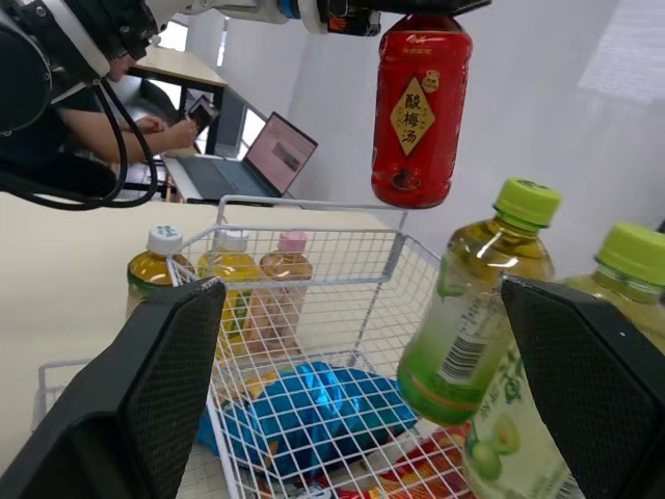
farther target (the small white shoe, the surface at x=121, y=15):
small white shoe not visible
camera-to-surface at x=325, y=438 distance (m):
0.28
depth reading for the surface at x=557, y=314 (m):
0.08
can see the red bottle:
yes
